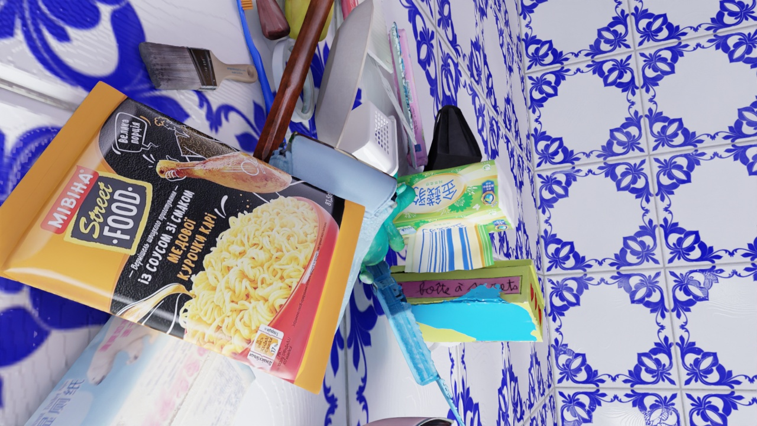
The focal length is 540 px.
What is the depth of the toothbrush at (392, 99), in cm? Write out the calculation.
Edge pixels: (369, 51), (414, 144)
True span across the view ≈ 16.0 cm
Span in pixels = √((414 − 369)² + (144 − 51)²) = 103 px
Depth = focal length × true span ÷ span in pixels = 540 × 16.0 ÷ 103 = 83.9 cm
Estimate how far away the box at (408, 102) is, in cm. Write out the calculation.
Edge pixels: (394, 22), (419, 166)
True span across the view ≈ 23.9 cm
Span in pixels = √((419 − 394)² + (166 − 22)²) = 146 px
Depth = focal length × true span ÷ span in pixels = 540 × 23.9 ÷ 146 = 88.4 cm
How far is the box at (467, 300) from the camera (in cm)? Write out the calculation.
Edge pixels: (407, 301), (542, 294)
True span across the view ≈ 20.4 cm
Span in pixels = √((542 − 407)² + (301 − 294)²) = 135 px
Depth = focal length × true span ÷ span in pixels = 540 × 20.4 ÷ 135 = 81.6 cm
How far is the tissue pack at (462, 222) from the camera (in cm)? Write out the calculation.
Edge pixels: (393, 222), (516, 222)
True span across the view ≈ 18.4 cm
Span in pixels = 516 − 393 = 123 px
Depth = focal length × true span ÷ span in pixels = 540 × 18.4 ÷ 123 = 80.8 cm
